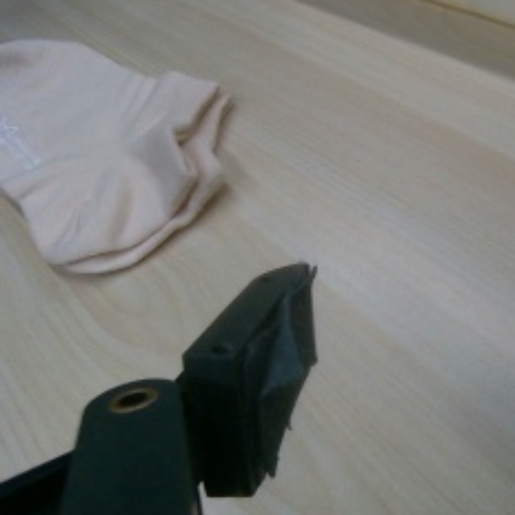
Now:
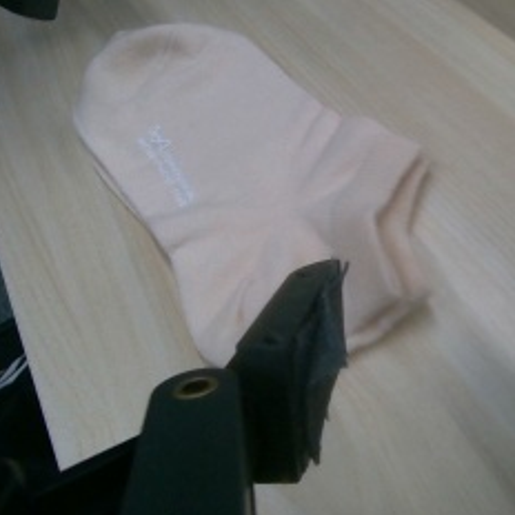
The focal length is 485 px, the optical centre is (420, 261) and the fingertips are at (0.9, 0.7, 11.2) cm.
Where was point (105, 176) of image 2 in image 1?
out of view
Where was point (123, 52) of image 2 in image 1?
out of view
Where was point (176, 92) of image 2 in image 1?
[20, 92]
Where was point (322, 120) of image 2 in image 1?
[143, 86]
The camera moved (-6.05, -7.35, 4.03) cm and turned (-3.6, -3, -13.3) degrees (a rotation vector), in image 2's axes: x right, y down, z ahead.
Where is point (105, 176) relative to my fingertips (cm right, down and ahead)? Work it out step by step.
In image 1: out of view, so can't triangulate
Depth by eye ≈ 19.3 cm
Right of the camera ≈ -12.7 cm
Down from the camera ≈ -3.4 cm
From the fingertips = (right, down, depth) - fingertips = (-12.7, -3.4, 19.3) - (0.9, 0.7, 11.2) = (-13.6, -4.1, 8.1) cm
Would the fingertips close on that exact spot? no
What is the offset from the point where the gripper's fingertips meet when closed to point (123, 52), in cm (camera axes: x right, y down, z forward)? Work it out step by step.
In image 1: out of view, so can't triangulate
Depth by eye ≈ 21.8 cm
Right of the camera ≈ -13.5 cm
Down from the camera ≈ -9.5 cm
From the fingertips = (right, down, depth) - fingertips = (-13.5, -9.5, 21.8) - (0.9, 0.7, 11.2) = (-14.4, -10.2, 10.6) cm
Would the fingertips close on that exact spot? no
